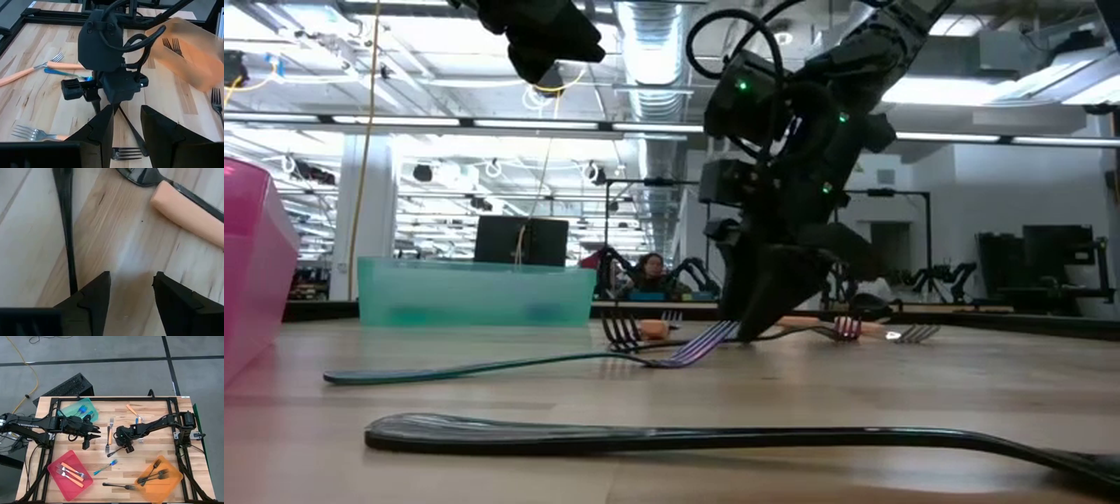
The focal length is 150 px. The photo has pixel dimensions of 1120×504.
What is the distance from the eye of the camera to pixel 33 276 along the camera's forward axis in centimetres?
9.9

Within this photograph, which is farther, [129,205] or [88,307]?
[129,205]

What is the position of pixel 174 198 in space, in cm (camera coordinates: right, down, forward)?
(4.4, -3.7, 10.4)

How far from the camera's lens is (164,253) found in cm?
11.2

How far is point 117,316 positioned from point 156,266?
4.5 cm

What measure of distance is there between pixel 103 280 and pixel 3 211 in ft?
0.255

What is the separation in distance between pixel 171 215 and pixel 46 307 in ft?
0.342

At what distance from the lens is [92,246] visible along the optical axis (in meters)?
0.105

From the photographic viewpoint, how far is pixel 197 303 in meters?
0.061

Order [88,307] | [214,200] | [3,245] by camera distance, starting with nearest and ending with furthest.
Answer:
[88,307], [3,245], [214,200]

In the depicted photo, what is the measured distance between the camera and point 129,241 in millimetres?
109

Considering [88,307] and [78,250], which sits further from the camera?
[78,250]

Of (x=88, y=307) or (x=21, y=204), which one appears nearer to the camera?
(x=88, y=307)

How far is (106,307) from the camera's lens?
9.3 centimetres

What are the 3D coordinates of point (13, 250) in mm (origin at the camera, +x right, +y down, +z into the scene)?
(-62, -1, 98)

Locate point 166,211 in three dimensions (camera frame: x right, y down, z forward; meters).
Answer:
(0.038, -0.028, 0.104)

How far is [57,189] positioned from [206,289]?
5.21 inches

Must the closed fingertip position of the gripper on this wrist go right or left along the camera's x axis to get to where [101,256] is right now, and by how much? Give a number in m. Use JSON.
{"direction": "left", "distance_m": 0.021}

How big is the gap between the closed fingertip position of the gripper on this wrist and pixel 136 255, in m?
0.017

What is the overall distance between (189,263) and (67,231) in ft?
0.305

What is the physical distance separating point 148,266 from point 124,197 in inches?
2.09

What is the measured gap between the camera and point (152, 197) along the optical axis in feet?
0.341

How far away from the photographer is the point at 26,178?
101 millimetres

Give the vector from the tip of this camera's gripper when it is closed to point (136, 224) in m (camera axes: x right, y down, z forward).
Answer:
(0.004, -0.039, 0.001)

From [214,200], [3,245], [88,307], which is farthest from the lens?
[214,200]

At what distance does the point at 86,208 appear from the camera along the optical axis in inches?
4.15
